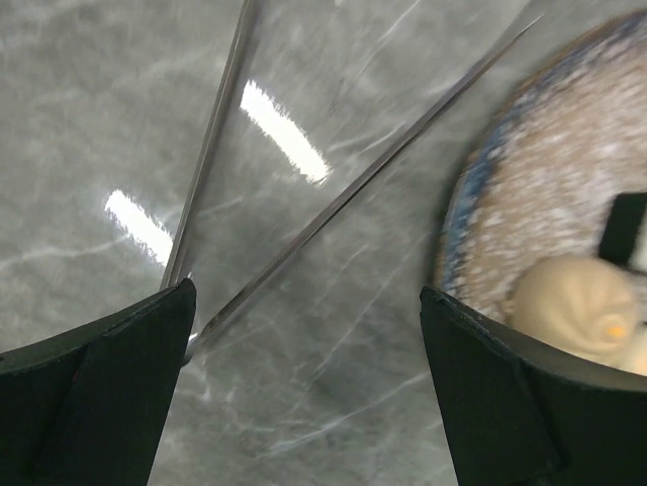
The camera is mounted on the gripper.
Looking at the image, how far left or right of the fingertips is the plate at column 475, row 192?
=> Right by 7.8 cm
How far to the left or right of where the gripper is pointing is the beige ball at column 576, row 304?
=> Right by 12.2 cm
